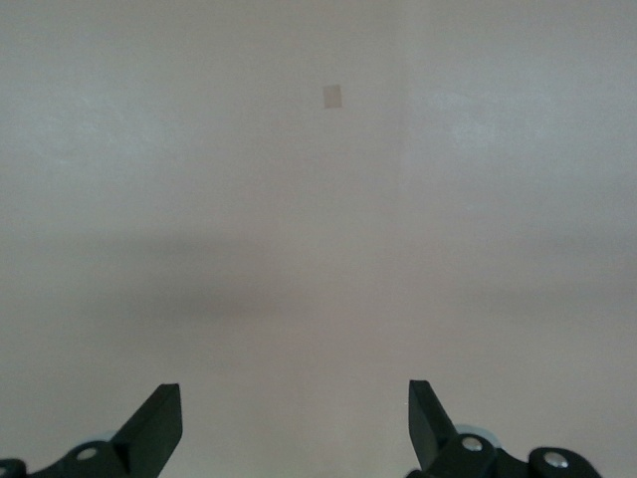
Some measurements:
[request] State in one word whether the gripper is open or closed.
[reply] Open
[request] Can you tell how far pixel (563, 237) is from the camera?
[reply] 21.6 inches
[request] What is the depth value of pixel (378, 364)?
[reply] 23.3 inches
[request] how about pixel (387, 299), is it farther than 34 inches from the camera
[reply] no
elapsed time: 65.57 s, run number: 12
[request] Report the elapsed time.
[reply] The elapsed time is 65.57 s.
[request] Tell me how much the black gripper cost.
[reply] Can't tell from the photo.
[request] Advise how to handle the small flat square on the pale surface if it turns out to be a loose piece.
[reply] Lift it gently by an edge.
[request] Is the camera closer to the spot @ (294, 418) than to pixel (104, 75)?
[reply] no
